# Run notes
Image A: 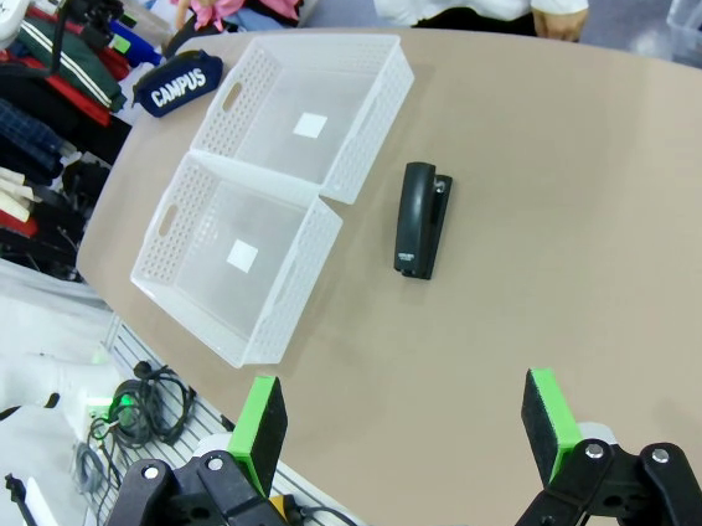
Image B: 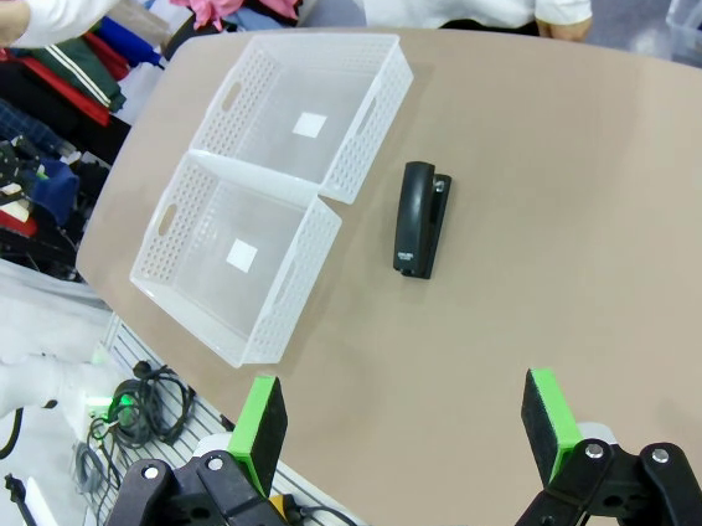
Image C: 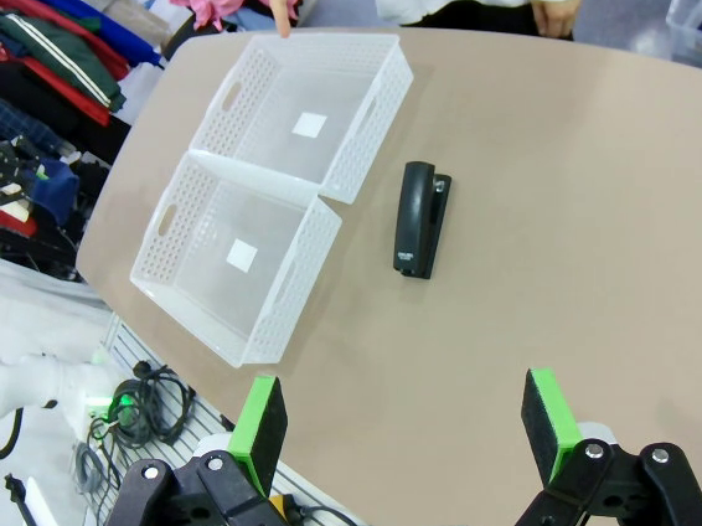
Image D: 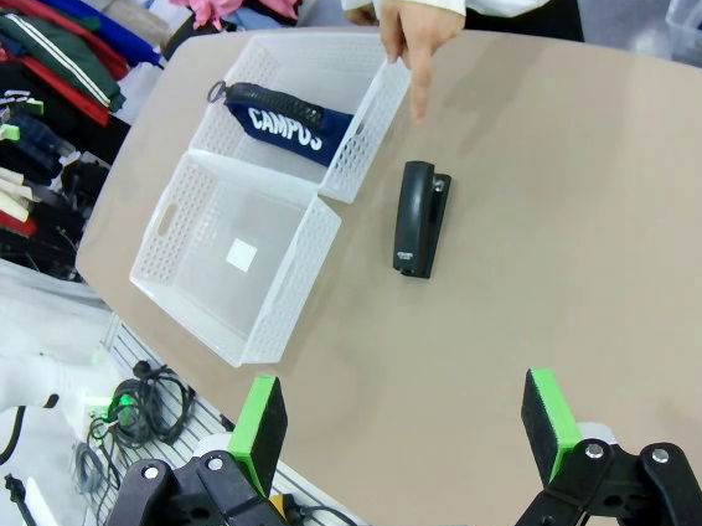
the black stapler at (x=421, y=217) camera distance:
0.448m
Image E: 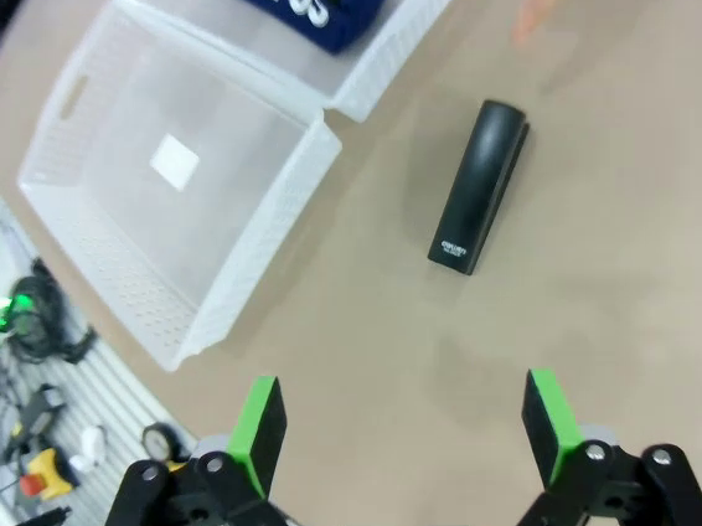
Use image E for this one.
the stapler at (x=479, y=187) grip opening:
0.032m
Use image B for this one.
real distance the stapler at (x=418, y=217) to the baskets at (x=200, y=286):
0.370m
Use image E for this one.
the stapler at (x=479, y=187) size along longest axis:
0.110m
